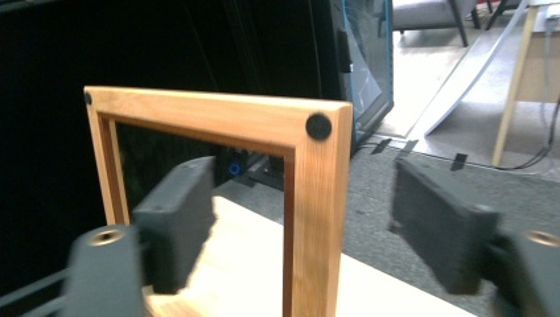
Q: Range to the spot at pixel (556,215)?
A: 3.4 ft
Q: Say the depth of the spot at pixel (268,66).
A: 4.1 ft
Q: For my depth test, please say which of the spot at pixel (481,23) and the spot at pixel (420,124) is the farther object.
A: The spot at pixel (481,23)
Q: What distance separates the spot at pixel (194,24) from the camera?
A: 3.6 ft
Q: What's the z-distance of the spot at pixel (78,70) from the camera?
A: 2.9 ft
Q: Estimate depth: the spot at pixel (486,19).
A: 9.5 ft
